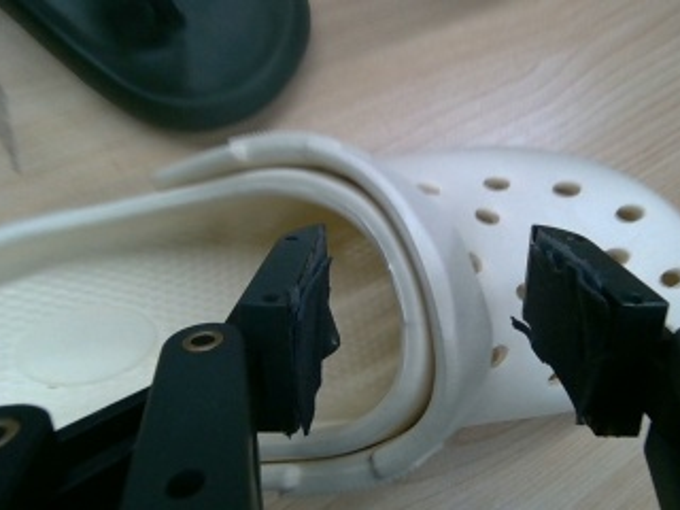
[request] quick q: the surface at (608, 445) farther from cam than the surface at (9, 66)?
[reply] No
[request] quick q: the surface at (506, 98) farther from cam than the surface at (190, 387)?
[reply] Yes
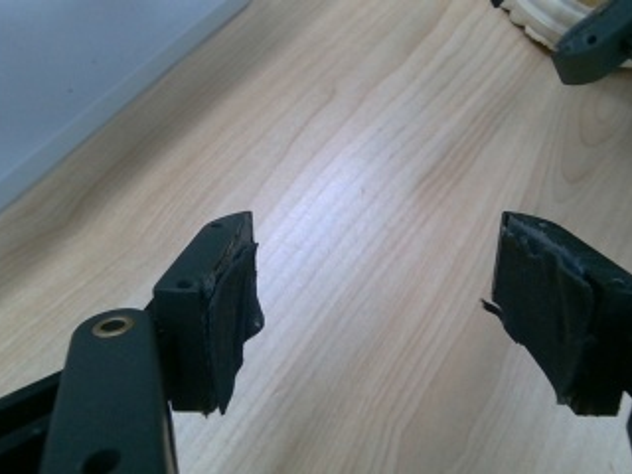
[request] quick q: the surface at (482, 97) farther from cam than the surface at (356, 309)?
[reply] Yes
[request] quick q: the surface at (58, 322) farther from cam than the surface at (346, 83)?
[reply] No
